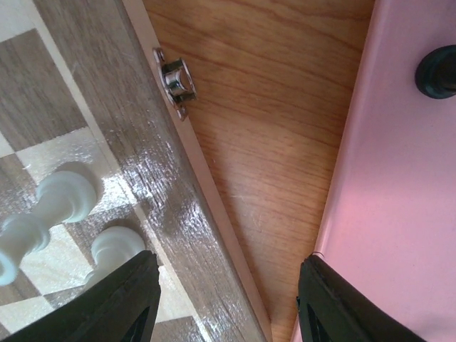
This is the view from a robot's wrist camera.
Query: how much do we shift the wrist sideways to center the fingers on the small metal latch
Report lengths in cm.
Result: Left: 1.9 centimeters
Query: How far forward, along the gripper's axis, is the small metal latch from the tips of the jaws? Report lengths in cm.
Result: Approx. 2.5 centimeters
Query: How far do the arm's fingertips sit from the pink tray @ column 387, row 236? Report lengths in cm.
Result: Approx. 8.1 centimeters
